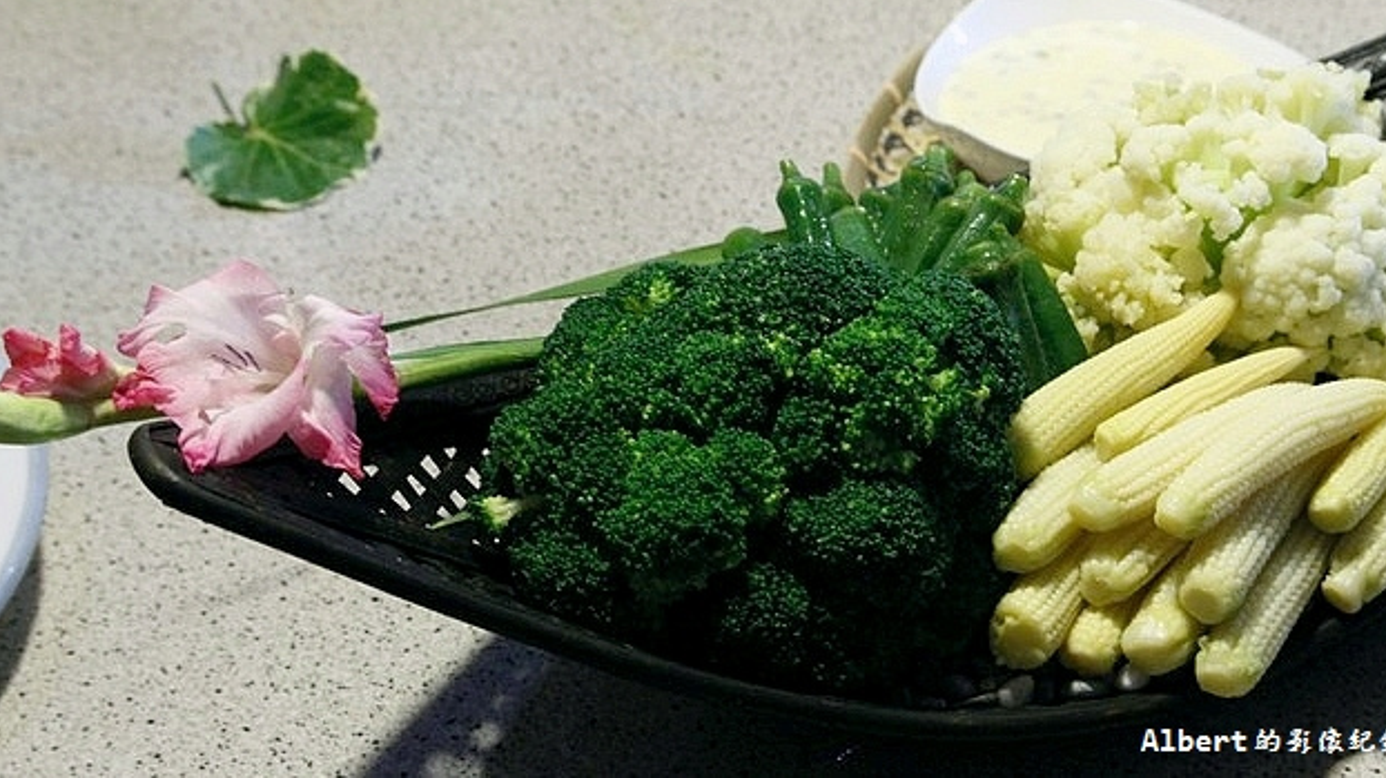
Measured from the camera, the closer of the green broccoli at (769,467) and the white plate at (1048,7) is the green broccoli.
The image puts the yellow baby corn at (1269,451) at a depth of 0.687 m.
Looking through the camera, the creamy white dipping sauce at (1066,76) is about 0.953 m away.
